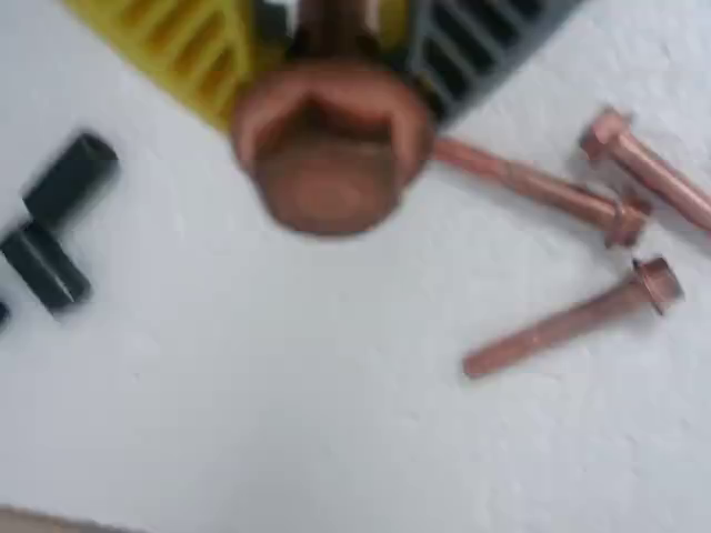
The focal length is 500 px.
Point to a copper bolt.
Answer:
[331, 146]

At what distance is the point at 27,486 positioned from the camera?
274mm
